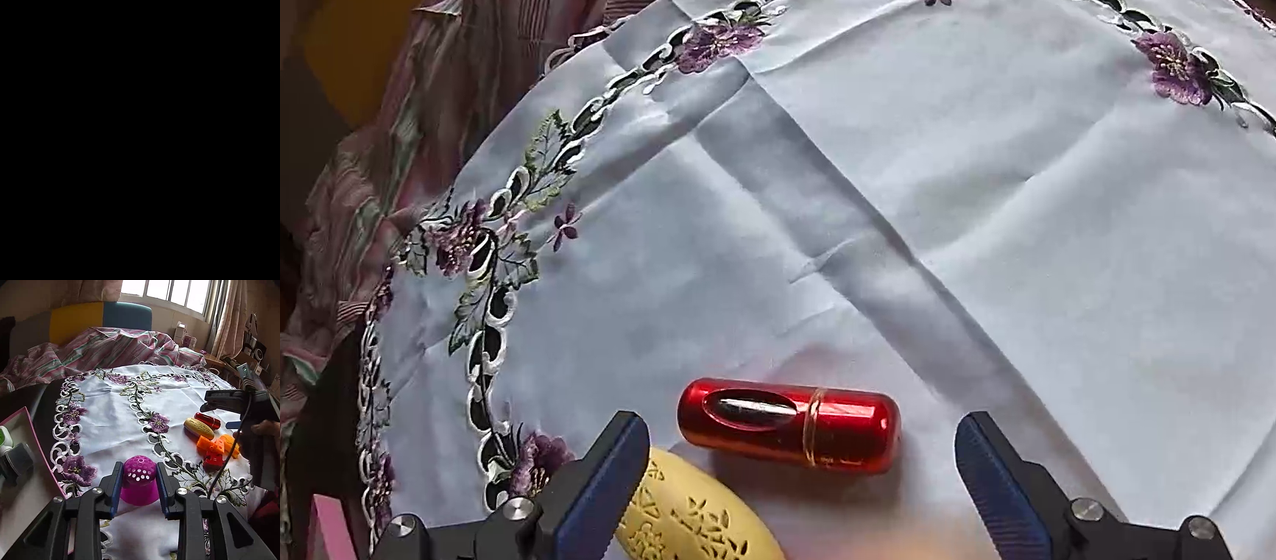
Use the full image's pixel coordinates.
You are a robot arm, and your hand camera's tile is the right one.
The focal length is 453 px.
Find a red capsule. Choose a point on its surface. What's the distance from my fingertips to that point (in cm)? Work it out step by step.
Where the fingertips would meet: at (804, 413), depth: about 12.9 cm
Red capsule: at (788, 425), depth: about 13.1 cm
Forward = object depth - fingertip depth = 13.1 - 12.9 = 0.2 cm
Right of the fingertips: about -0.5 cm
Down from the fingertips: about 0.4 cm
Total distance = sqrt(forward^2 + right^2 + down^2) = sqrt(0.2^2 + (-0.5)^2 + 0.4^2) = 0.7 cm
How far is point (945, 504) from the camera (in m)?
0.127
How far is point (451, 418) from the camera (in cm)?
20.2
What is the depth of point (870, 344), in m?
0.158
